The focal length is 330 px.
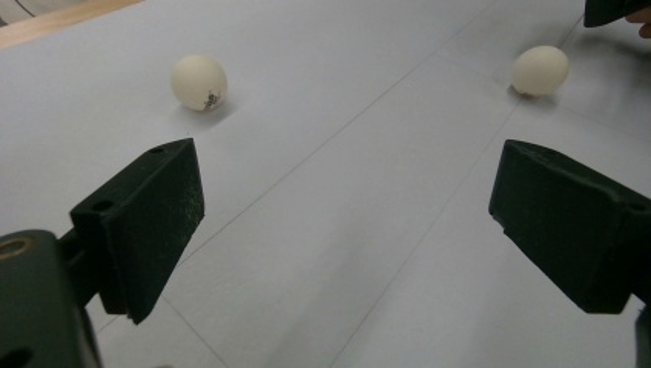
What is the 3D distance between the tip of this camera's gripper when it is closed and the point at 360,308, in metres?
0.09

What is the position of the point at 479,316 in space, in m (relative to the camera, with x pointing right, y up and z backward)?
(0.076, -0.065, -0.162)

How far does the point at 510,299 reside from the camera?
16.8 cm

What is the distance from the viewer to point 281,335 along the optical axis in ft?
0.50

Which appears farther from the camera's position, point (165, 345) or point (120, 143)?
point (120, 143)

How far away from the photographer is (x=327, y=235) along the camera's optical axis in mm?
188

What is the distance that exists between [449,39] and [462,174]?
193 mm

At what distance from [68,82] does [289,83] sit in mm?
183

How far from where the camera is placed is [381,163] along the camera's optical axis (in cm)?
22.6

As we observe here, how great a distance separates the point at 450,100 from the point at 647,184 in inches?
5.64

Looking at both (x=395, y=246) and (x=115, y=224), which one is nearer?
(x=115, y=224)

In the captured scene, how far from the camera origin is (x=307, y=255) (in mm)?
179

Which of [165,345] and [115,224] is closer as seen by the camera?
[115,224]

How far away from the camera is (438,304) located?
0.541ft

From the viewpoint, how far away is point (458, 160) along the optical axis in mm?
232

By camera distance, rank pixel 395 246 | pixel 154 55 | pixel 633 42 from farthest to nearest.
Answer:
1. pixel 633 42
2. pixel 154 55
3. pixel 395 246

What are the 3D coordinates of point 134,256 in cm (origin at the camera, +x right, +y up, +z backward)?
(-3.8, -1.5, -6.7)

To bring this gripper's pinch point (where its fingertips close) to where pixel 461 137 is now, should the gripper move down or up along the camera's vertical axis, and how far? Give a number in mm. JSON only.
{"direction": "up", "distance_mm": 30}

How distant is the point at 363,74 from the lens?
296 millimetres

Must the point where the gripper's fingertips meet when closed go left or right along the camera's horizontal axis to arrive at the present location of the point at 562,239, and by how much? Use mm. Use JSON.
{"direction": "right", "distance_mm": 48}

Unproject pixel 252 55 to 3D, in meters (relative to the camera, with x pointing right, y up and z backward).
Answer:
(-0.067, 0.119, -0.307)

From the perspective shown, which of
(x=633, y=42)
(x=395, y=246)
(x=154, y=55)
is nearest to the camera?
(x=395, y=246)

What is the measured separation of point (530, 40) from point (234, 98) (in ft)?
1.04

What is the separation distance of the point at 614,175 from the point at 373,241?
182 millimetres

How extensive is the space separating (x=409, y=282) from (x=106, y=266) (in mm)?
142

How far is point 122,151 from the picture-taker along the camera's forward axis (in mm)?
222

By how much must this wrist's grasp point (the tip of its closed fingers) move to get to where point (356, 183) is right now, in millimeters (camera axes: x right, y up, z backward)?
(16, -4, -106)
